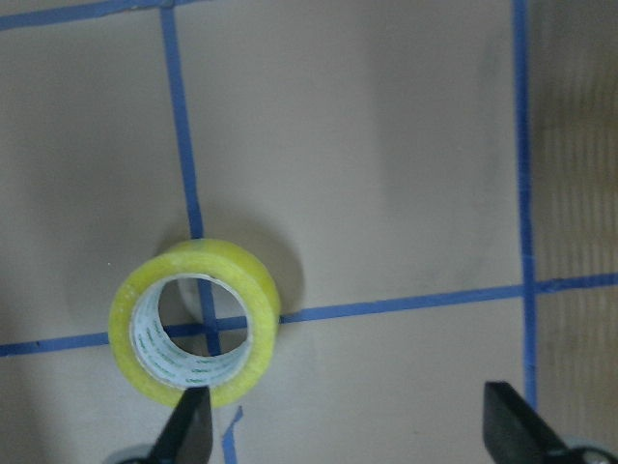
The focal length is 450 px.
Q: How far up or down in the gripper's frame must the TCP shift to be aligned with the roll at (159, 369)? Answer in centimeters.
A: 5.1 down
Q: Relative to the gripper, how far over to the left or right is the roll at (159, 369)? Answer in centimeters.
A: 11.7 left
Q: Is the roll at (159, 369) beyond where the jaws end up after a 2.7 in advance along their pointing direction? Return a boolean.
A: true
